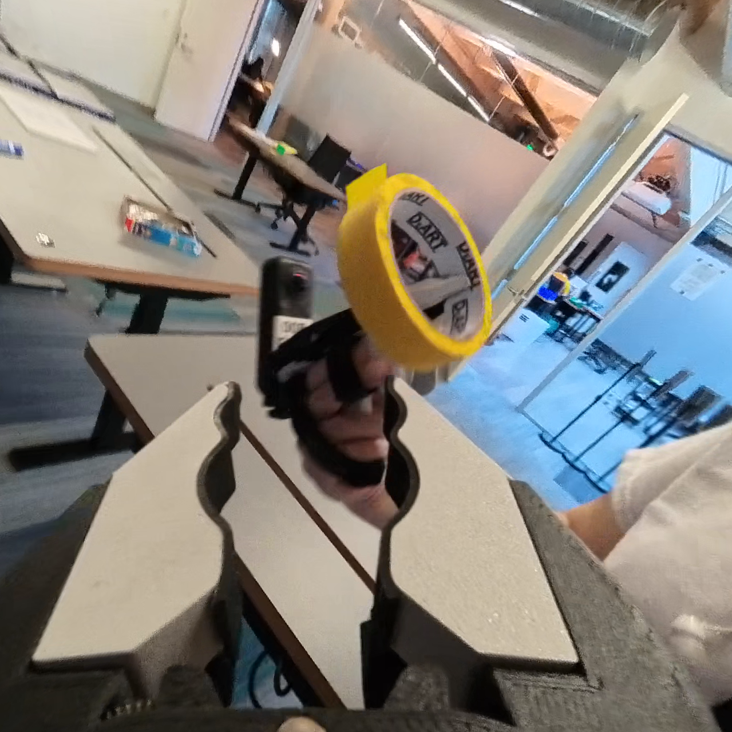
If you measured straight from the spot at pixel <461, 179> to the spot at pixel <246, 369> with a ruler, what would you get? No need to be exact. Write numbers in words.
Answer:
four hundred sixty-seven centimetres
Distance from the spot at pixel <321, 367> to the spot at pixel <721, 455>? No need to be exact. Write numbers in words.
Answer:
thirty-two centimetres
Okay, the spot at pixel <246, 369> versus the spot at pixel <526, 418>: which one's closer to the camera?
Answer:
the spot at pixel <246, 369>
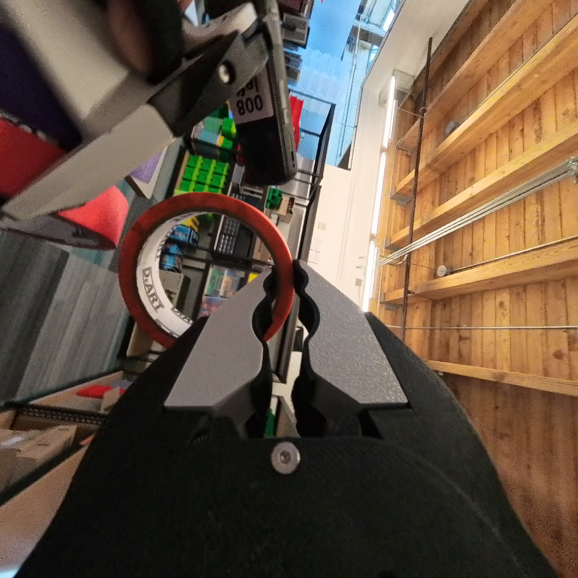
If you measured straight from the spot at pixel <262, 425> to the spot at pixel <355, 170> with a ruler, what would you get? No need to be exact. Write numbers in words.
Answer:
four hundred sixty-two centimetres
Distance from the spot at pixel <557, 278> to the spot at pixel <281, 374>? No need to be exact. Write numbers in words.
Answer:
two hundred sixty-eight centimetres
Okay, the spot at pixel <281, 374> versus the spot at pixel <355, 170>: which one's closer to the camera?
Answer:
the spot at pixel <281, 374>
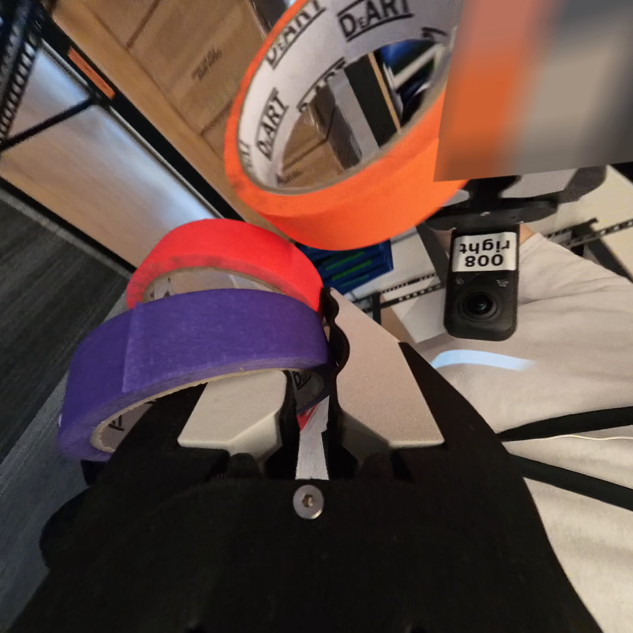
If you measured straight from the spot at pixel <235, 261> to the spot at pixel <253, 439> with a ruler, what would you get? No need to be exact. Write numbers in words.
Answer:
six centimetres
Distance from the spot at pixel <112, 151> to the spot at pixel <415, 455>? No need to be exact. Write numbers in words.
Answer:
one hundred sixty-two centimetres
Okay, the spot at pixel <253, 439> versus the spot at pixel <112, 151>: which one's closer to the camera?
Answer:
the spot at pixel <253, 439>
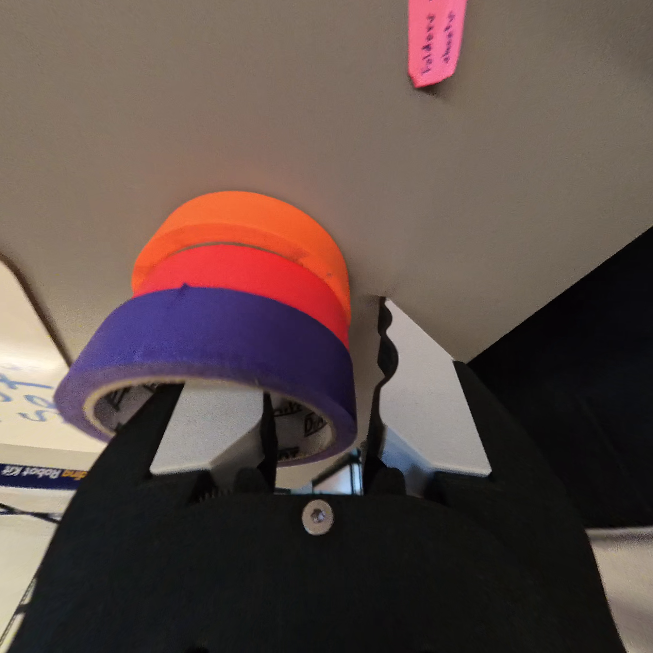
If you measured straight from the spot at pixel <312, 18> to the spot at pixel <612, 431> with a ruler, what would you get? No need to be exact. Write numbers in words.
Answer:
twenty-one centimetres
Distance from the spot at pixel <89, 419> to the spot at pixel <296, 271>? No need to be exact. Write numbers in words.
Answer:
eight centimetres
